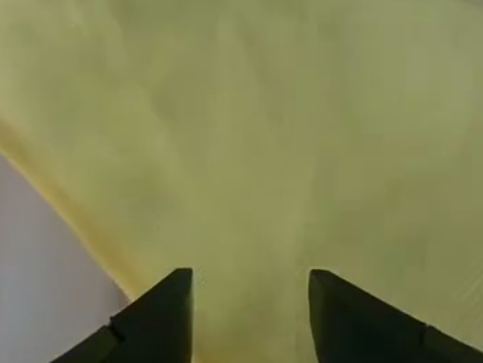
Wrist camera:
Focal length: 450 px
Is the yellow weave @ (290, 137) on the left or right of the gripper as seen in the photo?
It's right for the yellow weave @ (290, 137).
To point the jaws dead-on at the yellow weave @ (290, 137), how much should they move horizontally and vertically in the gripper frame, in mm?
It's 17 mm right and 27 mm up in the gripper's frame.
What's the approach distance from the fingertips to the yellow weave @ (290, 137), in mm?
54 mm ahead.
